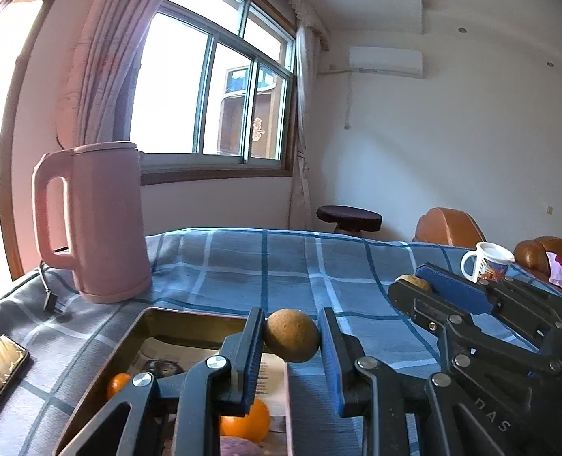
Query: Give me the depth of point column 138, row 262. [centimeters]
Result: About 33.2 cm.
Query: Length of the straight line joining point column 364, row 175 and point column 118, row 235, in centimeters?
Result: Estimated: 251.2 cm.
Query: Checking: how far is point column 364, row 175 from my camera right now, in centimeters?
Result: Around 248.4 cm.
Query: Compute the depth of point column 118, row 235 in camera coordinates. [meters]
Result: I'd estimate 0.295 m.
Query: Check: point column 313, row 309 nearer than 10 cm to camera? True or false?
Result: false
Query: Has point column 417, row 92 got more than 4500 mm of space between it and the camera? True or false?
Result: false
